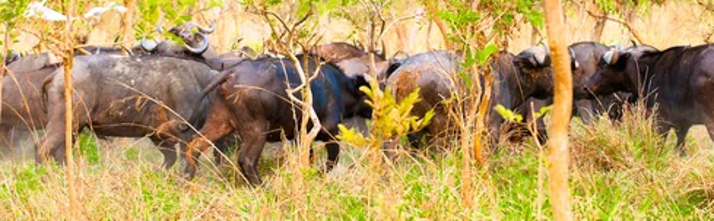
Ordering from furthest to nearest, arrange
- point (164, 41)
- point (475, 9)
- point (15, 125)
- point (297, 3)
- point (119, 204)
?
point (164, 41), point (15, 125), point (297, 3), point (475, 9), point (119, 204)

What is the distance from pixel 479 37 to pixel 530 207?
338 cm

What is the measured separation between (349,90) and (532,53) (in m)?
2.32

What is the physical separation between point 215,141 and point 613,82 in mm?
5889

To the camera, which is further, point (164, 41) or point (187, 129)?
point (164, 41)

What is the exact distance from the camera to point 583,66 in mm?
24934

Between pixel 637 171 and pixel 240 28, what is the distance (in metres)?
51.5

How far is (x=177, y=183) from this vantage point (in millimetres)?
14971

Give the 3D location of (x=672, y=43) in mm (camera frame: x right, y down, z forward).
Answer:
(6068, -1292, 44593)

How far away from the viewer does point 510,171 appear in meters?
14.4

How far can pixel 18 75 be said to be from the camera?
2071cm

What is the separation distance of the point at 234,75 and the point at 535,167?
361 cm

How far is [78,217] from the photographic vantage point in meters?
11.1

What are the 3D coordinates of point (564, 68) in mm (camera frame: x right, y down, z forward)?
(628, -128, 7019)

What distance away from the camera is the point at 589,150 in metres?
15.5

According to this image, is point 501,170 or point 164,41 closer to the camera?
point 501,170

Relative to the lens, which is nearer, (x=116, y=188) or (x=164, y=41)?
(x=116, y=188)

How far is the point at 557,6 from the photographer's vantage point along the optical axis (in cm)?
689

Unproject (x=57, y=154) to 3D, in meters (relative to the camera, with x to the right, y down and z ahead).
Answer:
(-2.47, 0.36, 19.13)

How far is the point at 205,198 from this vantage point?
1329cm

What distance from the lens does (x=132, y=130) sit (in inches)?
748

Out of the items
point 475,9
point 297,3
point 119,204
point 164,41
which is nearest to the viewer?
point 119,204

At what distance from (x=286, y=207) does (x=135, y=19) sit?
38813 millimetres
